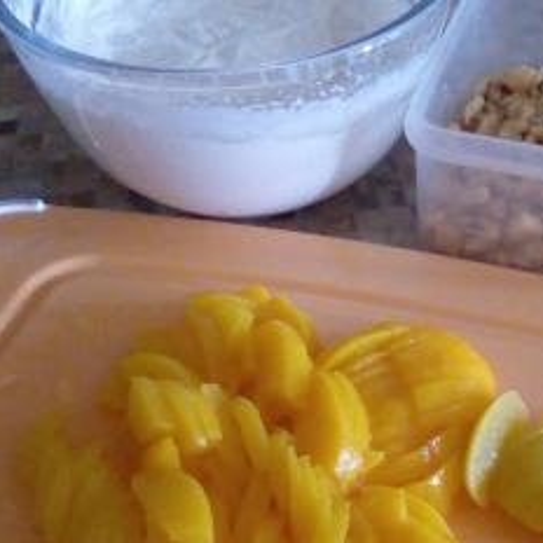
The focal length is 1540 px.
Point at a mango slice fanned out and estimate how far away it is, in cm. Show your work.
Position in the image: (413, 382)
Edges: (321, 359), (490, 399)
Size in pixels = sqrt((490 - 321)^2 + (399 - 359)^2) = 174 px
Actual size ≈ 5.9 cm
Distance from the camera = focal length * actual size / size in pixels = 1540 * 5.9 / 174 = 52.2 cm
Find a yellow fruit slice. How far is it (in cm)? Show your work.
Position in the image: (492, 441)
Edges: (471, 499), (513, 392)
Size in pixels = sqrt((513 - 471)^2 + (499 - 392)^2) = 115 px
Actual size ≈ 3.9 cm
Distance from the camera = focal length * actual size / size in pixels = 1540 * 3.9 / 115 = 52.2 cm
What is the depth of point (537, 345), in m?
0.566
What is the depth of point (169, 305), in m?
0.577
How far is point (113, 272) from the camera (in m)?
0.588
